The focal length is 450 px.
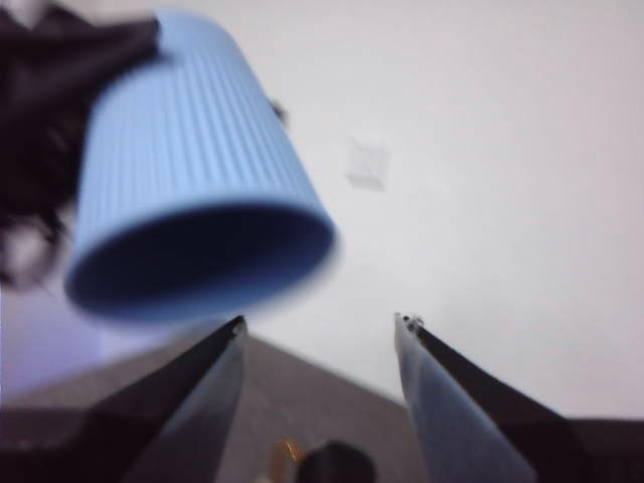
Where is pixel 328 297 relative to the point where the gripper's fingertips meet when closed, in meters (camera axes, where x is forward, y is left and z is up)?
(0.905, 0.004, -0.106)

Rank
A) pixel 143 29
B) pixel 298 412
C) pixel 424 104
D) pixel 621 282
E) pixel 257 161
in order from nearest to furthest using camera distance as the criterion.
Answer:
pixel 257 161 → pixel 143 29 → pixel 621 282 → pixel 424 104 → pixel 298 412

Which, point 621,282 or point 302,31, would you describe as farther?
point 302,31

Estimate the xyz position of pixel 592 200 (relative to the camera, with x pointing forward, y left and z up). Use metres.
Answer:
(0.715, -0.410, 0.062)

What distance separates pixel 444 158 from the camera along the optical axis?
822 millimetres

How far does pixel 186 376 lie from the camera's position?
3.60 inches

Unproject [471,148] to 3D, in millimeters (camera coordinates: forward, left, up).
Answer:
(793, -246, 160)

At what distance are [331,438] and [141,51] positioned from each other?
32.15 inches

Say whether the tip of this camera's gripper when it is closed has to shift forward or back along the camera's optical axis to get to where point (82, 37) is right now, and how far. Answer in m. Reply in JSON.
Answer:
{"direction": "forward", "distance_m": 0.021}

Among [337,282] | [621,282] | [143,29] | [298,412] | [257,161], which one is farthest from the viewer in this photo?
[337,282]

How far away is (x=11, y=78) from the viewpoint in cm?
15.5

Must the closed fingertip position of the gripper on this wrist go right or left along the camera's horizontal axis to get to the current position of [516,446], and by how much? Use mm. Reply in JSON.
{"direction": "right", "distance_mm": 29}

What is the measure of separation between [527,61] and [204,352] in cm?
76.2

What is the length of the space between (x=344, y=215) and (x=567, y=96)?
45.8cm

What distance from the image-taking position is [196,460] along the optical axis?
9.2cm

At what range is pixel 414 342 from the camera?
4.52 inches

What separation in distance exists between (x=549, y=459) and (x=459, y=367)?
40 millimetres

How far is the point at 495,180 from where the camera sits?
78.4 cm

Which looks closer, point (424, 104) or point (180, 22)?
point (180, 22)

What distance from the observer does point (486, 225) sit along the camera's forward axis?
2.660 ft

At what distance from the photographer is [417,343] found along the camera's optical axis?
0.113m

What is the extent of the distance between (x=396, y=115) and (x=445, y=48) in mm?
138

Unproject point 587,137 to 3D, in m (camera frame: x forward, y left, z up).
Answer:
(0.697, -0.392, 0.157)

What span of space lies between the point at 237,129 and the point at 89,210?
4.4 centimetres

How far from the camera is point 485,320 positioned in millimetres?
846

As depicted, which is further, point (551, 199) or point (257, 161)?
point (551, 199)

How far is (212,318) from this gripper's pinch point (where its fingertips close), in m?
0.053
